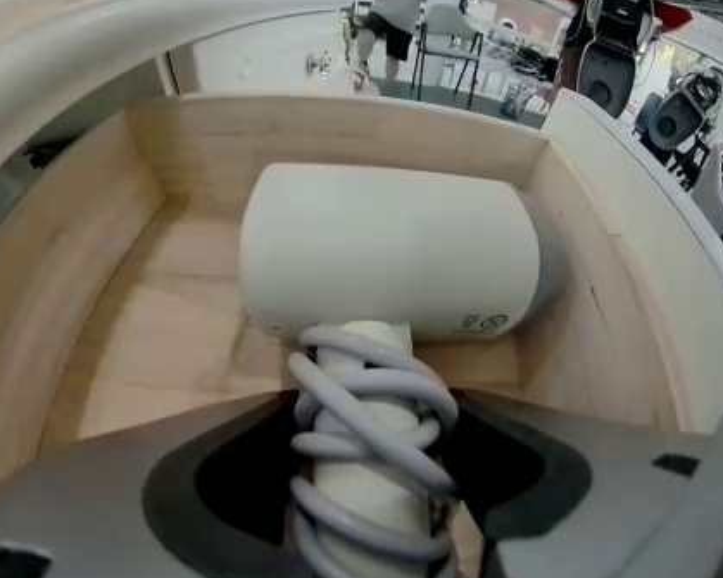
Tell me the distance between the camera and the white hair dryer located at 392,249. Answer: Looks like 0.080 meters.
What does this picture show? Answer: A gripper holds a white hair dryer by its cord-wrapped handle in an open wooden drawer, with a room in the background.
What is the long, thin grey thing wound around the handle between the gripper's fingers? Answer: A power cord
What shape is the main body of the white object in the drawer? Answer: Roughly cylindrical
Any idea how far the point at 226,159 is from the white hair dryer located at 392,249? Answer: It comes to 0.129 meters.
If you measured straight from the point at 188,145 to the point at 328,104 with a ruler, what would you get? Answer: I get 0.095 meters.
